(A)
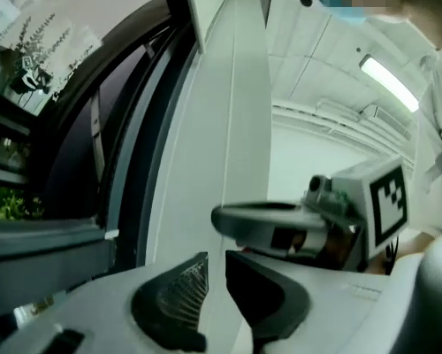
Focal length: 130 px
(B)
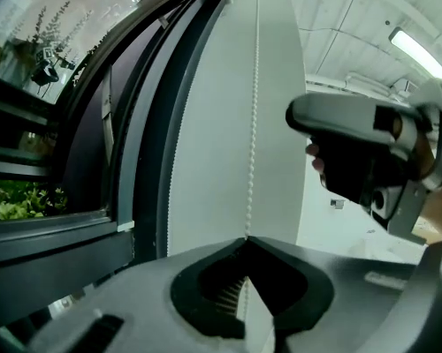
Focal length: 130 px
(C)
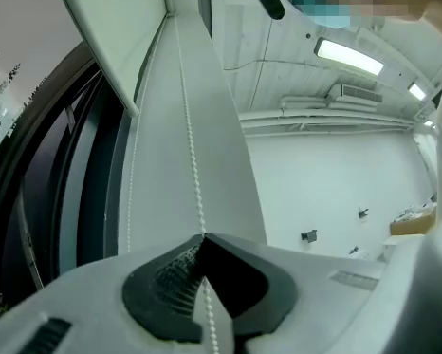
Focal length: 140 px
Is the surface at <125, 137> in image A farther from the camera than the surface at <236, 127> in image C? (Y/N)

N

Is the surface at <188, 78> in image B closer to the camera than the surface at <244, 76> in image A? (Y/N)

Y

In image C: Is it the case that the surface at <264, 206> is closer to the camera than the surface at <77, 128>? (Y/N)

N

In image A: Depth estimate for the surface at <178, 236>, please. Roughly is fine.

24 centimeters

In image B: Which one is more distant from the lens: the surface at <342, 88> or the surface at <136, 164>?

the surface at <342, 88>

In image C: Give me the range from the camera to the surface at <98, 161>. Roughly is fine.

18 centimeters

